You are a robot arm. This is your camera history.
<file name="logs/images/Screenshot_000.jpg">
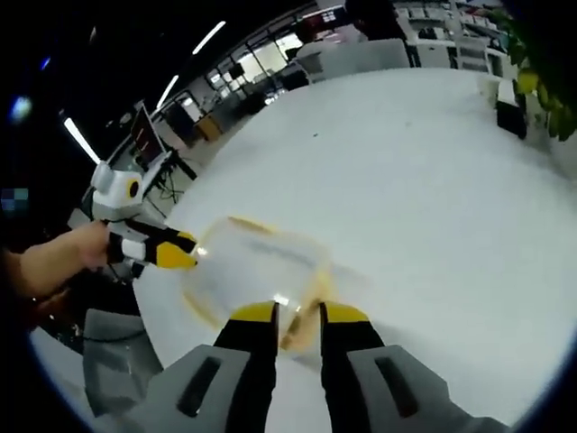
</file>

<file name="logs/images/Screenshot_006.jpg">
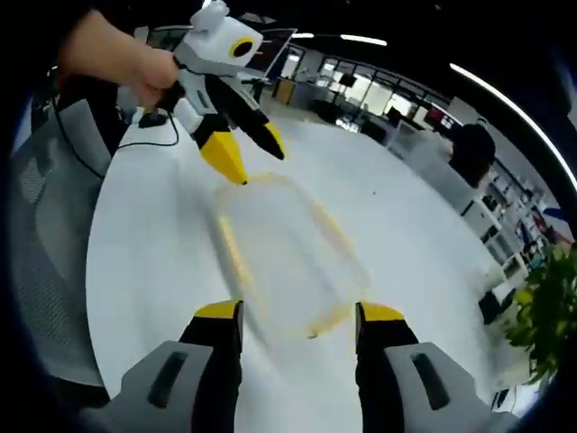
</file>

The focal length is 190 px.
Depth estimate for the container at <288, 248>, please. That's 25.2 cm.
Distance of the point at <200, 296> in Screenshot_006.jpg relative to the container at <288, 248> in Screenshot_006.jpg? About 12.9 cm apart.
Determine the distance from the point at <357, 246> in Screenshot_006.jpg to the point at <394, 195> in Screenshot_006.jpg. approx 30.0 cm
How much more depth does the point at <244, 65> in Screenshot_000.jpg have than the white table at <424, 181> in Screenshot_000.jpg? It's 362.3 cm deeper.
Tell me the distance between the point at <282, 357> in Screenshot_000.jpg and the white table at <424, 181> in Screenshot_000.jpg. Just about 27.5 cm.
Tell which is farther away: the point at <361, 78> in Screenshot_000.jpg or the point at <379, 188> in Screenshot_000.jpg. The point at <361, 78> in Screenshot_000.jpg is the more distant one.
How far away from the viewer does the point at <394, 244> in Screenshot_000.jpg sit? I'd estimate 18.7 cm.
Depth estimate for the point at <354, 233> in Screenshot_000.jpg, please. Around 21.9 cm.
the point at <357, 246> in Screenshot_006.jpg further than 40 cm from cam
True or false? False
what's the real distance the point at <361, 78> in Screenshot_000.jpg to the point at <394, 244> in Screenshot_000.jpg Just about 75.6 cm.
